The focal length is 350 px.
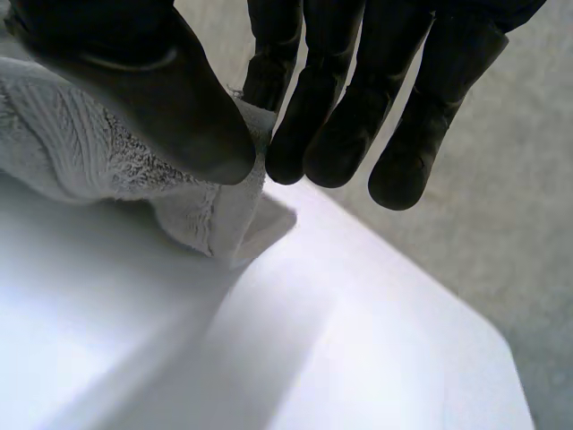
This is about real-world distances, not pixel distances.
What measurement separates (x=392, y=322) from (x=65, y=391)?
335 millimetres

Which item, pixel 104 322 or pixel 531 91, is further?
pixel 531 91

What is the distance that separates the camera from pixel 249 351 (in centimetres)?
26.6

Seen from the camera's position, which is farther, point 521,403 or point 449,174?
point 449,174

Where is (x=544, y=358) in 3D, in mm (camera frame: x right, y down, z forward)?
(429, 241, 573)

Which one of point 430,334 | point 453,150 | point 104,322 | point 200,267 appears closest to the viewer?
point 104,322

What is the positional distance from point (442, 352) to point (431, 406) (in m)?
0.104

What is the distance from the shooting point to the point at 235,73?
66.1 centimetres

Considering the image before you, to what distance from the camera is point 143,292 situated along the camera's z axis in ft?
0.846

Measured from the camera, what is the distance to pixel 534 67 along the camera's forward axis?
48.6cm

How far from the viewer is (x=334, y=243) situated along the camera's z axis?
1.639 ft

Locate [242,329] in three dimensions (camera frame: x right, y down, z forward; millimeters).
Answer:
(-33, 93, 279)

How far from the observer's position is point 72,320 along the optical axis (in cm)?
21.4

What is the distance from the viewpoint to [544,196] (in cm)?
51.9

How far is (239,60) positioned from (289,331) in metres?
0.525

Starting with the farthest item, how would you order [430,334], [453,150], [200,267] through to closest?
1. [453,150]
2. [430,334]
3. [200,267]

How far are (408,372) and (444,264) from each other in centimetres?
29.8

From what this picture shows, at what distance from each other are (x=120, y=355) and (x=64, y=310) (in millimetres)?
45

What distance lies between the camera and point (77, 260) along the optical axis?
0.819ft

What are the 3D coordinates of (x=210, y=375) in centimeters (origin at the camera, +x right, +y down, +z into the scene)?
(-4.8, 10.9, 23.4)

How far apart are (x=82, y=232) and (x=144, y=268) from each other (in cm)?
5.5

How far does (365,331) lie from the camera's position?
36.6 centimetres

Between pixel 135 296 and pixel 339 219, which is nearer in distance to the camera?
pixel 135 296
